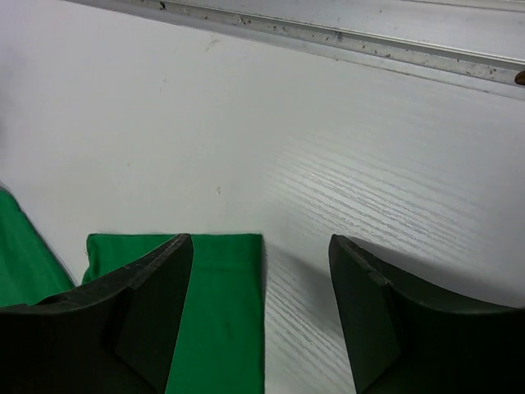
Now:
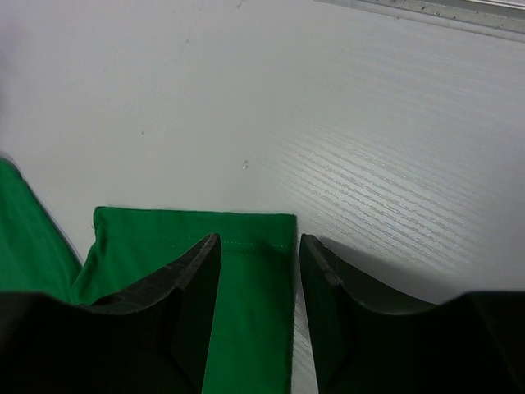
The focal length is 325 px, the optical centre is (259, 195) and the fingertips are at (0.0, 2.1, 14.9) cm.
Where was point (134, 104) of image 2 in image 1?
[120, 138]
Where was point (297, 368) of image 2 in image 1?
[270, 373]
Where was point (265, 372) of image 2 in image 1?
[243, 378]
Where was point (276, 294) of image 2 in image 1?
[249, 306]
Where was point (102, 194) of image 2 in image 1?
[94, 223]
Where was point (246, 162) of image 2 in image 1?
[219, 189]
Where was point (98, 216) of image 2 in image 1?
[91, 242]
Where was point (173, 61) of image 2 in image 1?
[153, 98]
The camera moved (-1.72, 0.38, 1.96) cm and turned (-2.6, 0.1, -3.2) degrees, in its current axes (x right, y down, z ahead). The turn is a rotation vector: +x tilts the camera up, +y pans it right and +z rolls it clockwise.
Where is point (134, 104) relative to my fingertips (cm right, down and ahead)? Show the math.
Match in image 1: (120, 138)
Lens distortion: small, but the shift is too small to rely on once the turn is undone
Estimated depth ≈ 24.2 cm
Right of the camera = (x − centre x) × depth / focal length = (134 − 259) × 24.2 / 325 = -9.3 cm
Down from the camera = (y − centre y) × depth / focal length = (104 − 195) × 24.2 / 325 = -6.8 cm
From the fingertips = (right, down, depth) − fingertips = (-9.3, -6.8, 24.2) − (0.0, 2.1, 14.9) = (-9.3, -8.9, 9.3) cm
Between the fingers? no
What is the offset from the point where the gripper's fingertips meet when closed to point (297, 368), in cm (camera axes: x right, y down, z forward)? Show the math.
Match in image 1: (270, 373)
Lens distortion: small
With the camera's turn undone = (270, 373) rotated by (2.6, -0.1, 3.2) degrees = (260, 355)
Shift in x = 260 − 297 = -37 px
Pixels from centre = 260 − 259 = 1 px
Depth = (focal length × move right − pixels from centre × move ahead) / shift = (325 × (-1.72) − 1 × 1.96) / (-37) = (-559 − 1.96) / (-37) = -560.96 / (-37) = 15.2 cm
Right of the camera = (x − centre x) × depth / focal length = (297 − 259) × 15.2 / 325 = 1.8 cm
Down from the camera = (y − centre y) × depth / focal length = (368 − 195) × 15.2 / 325 = 8.1 cm
From the fingertips = (right, down, depth) − fingertips = (1.8, 8.1, 15.2) − (0.0, 2.1, 14.9) = (1.8, 6.0, 0.3) cm
Between the fingers? no
